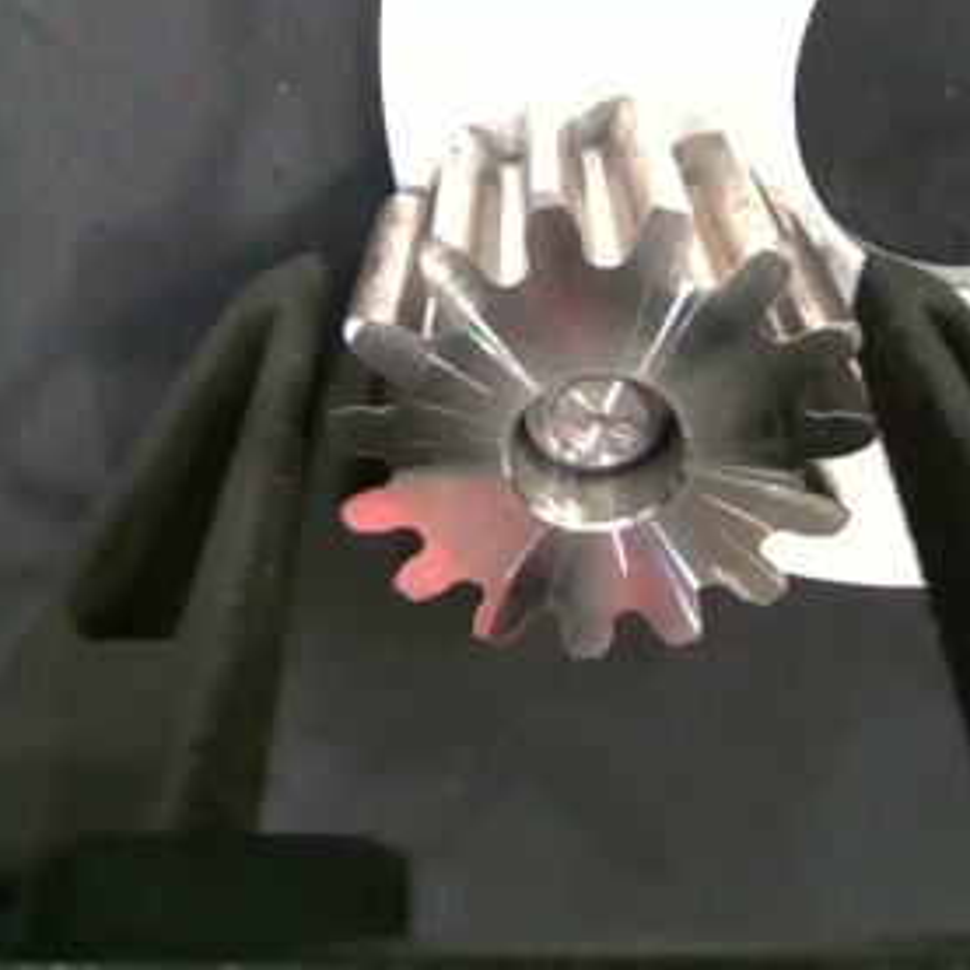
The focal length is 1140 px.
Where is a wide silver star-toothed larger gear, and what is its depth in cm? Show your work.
Location: (604, 327)
Endpoints: (329, 421), (855, 340)
Size in the image = √((855 - 329)² + (421 - 340)²) = 532 px
Real size ≈ 4.9 cm
Depth = focal length · real size / size in the image = 1140 · 4.9 / 532 = 10.5 cm
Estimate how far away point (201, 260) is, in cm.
13.7
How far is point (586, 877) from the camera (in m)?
0.189
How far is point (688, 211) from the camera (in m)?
0.099
